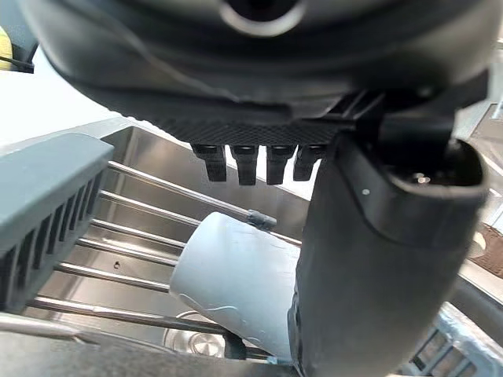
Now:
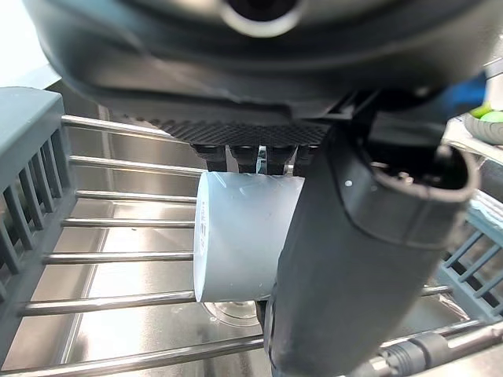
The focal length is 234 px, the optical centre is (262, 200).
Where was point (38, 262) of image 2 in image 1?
[52, 267]
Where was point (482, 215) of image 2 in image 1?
hidden
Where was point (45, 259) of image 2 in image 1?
[57, 266]
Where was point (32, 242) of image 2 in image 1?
[56, 248]
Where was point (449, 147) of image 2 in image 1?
on the gripper
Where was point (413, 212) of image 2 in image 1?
on the gripper
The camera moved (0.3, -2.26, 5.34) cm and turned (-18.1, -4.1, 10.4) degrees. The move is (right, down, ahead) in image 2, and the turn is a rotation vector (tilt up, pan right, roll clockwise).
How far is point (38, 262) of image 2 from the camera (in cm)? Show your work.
Match in image 1: (52, 267)
Lens distortion: small
Corrected for the turn = (52, 267) rotated by (18.1, 4.1, -10.4) degrees = (98, 221)
Parallax in x = 98 − 38 = 60 px
Pixels from centre = 98 − 262 = -164 px
Depth = (focal length × move right − pixels from centre × move ahead) / parallax = (234 × 0.3 − (-164) × 5.34) / 60 = (70.2 − (-875.76)) / 60 = 945.96 / 60 = 15.8 cm
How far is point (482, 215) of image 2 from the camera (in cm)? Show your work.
Match in image 1: hidden, so can't triangulate
Estimated depth ≈ 22.4 cm
